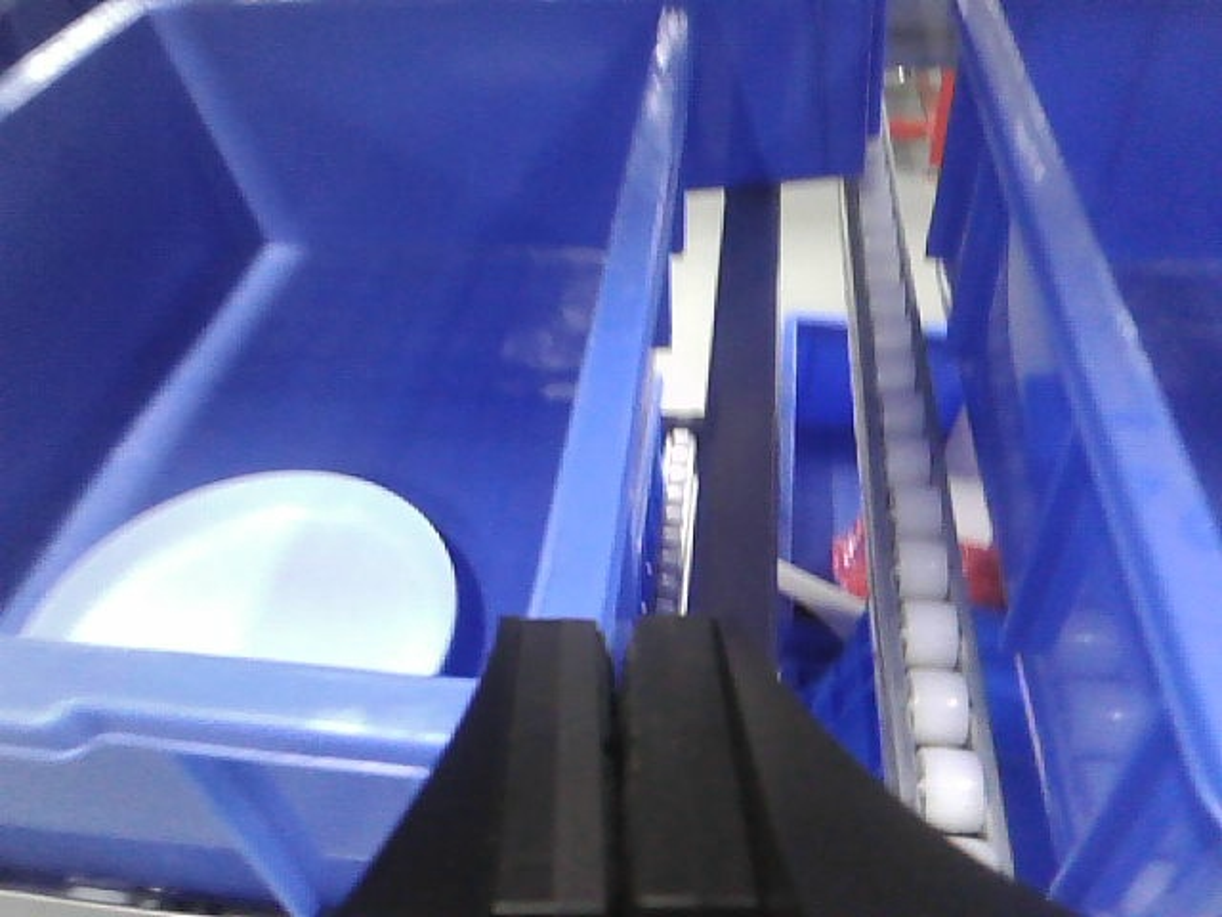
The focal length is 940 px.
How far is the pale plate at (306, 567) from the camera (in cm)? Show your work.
Real size ≈ 18.1 cm
Endpoints: (94, 547), (455, 581)
Size in the image = sqrt((455 - 94)^2 + (581 - 547)^2) = 363 px
Distance = focal length * real size / size in the image = 940 * 18.1 / 363 = 46.9 cm
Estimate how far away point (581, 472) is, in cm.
25.4
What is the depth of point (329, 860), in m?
0.30
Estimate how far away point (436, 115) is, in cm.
58.4
